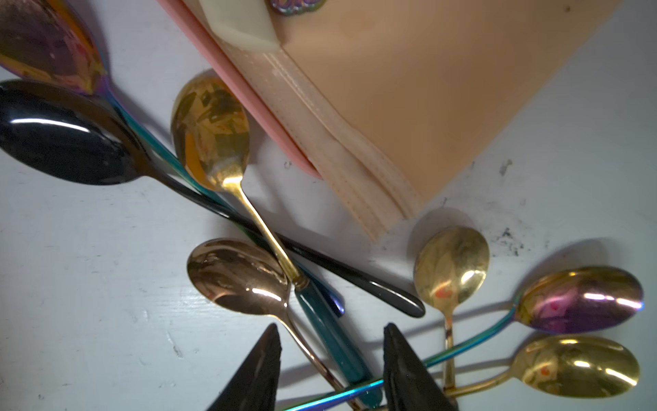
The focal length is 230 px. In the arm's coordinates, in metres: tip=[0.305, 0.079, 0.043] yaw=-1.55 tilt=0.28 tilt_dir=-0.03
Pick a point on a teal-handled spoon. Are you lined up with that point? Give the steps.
Teal-handled spoon: pixel (317, 310)
Where the gripper would land: (327, 302)
Error right in the image ≈ -0.006 m
Error up in the image ≈ -0.003 m
Image right, in the arm's axes = (cos(yaw), sin(yaw)) = (cos(-1.55), sin(-1.55)) = (0.021, -1.000)
Image up, in the arm's axes = (-sin(yaw), cos(yaw)) = (1.000, 0.021)
Move = error right * image right + error up * image up = -0.006 * (0.021, -1.000) + (-0.003) * (1.000, 0.021) = (-0.003, 0.006) m
Goal = tip + move = (0.305, 0.079) + (-0.003, 0.006) = (0.302, 0.085) m
Length of the move = sqrt((-0.003)^2 + 0.006^2) = 0.007 m
Lined up (within 0.02 m)? 0.007 < 0.02, so yes
